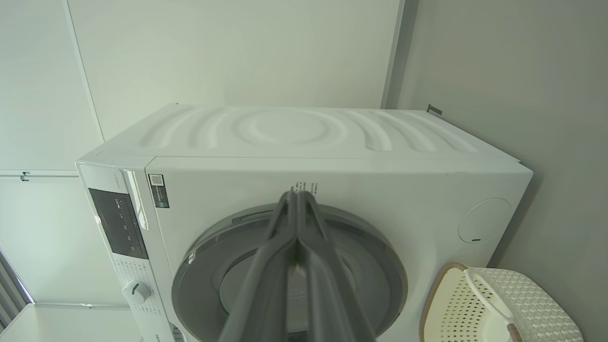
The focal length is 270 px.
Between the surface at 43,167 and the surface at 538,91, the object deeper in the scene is the surface at 43,167.
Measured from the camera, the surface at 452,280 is 54.0 centimeters away.
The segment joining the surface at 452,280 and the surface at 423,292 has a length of 6.5 centimeters.
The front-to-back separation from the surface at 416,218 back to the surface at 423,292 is 9.8 centimeters.
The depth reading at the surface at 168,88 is 98.3 centimeters.
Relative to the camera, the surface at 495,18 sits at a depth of 59.0 centimeters.
